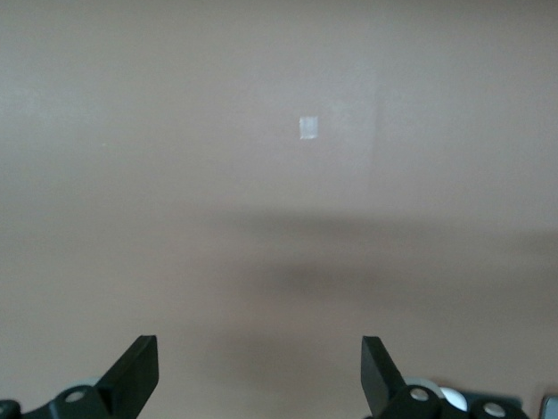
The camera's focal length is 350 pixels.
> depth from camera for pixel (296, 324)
Roughly 21 inches
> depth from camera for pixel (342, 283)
Roughly 20 inches
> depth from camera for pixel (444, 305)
Roughly 20 inches
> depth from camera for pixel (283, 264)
Roughly 21 inches
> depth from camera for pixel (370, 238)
Roughly 20 inches
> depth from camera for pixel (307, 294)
Roughly 21 inches
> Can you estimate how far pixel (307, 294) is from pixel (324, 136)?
Roughly 9 inches
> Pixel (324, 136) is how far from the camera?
Roughly 19 inches
